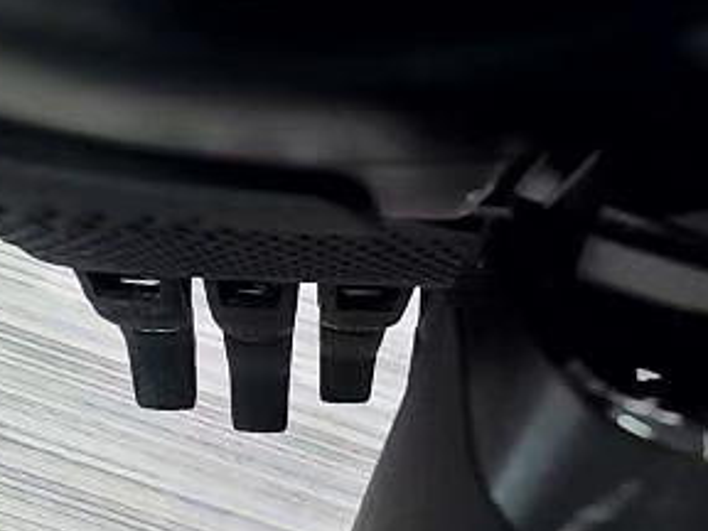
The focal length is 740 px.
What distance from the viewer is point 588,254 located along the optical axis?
0.210ft

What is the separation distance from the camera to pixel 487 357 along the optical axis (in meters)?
0.06

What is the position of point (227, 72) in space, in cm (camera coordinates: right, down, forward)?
(-0.9, -1.3, 5.6)

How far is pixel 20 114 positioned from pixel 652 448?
54mm

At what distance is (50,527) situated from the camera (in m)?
0.56

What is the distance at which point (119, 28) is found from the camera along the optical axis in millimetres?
54

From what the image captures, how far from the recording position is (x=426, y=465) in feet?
0.22

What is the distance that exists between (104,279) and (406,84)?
7.6 centimetres

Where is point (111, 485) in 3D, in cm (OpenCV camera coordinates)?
(-20.0, 18.0, 59.0)

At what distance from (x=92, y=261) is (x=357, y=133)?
44 mm

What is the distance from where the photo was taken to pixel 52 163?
63 mm

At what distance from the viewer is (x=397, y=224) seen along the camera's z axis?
0.07 m

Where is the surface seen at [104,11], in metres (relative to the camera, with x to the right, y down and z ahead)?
(-0.016, -0.016, 0.053)

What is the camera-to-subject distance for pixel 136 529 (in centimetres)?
57.2

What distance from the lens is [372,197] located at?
0.213 ft

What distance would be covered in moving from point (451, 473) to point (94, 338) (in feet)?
2.15

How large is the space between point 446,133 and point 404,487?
0.107 ft
